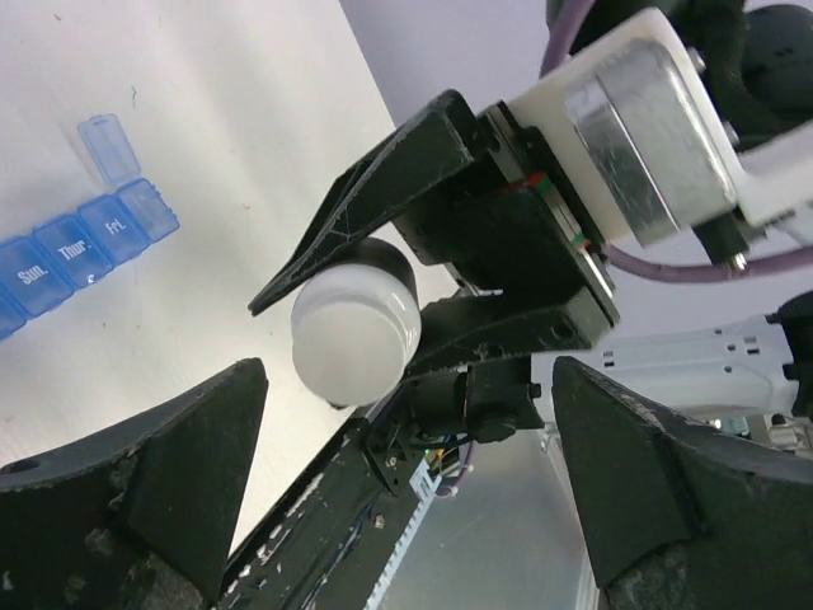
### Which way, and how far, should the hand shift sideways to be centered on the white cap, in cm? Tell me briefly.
1.7 cm left, more or less.

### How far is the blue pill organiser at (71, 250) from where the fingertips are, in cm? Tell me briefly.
Something like 23.1 cm.

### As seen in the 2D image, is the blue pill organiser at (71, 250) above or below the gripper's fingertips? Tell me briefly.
In the 2D image, the blue pill organiser at (71, 250) is above the gripper's fingertips.

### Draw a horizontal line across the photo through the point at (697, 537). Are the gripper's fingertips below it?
No.

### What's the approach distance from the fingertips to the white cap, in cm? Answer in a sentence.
It's 2.1 cm.

